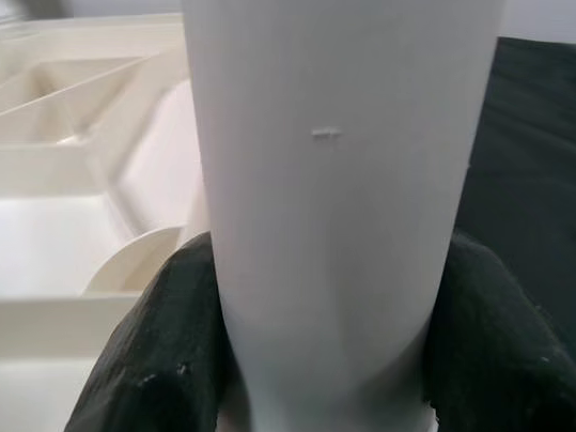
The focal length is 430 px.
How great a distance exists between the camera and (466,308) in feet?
0.202

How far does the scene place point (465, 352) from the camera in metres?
0.062

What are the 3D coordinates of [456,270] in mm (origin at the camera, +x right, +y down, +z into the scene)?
(25, 8, 66)

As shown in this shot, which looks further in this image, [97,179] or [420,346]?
[97,179]

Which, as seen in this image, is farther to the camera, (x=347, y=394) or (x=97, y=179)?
(x=97, y=179)

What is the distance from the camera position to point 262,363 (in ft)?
0.211

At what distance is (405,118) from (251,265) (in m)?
0.026

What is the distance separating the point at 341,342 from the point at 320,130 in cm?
2.9

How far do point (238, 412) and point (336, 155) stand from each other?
0.151 feet

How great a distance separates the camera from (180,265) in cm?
6.9

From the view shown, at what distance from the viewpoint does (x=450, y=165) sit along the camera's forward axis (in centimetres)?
5.4

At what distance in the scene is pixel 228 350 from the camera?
0.221 feet

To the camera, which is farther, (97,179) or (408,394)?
(97,179)

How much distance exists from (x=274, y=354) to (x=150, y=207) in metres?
0.215

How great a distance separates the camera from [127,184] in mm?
283

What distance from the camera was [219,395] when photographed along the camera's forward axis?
0.067m

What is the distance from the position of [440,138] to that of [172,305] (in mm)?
42

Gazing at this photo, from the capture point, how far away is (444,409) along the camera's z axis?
6.7 centimetres

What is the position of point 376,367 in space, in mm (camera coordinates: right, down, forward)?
(13, 22, 63)

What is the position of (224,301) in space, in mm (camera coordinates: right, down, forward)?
(-9, 12, 64)
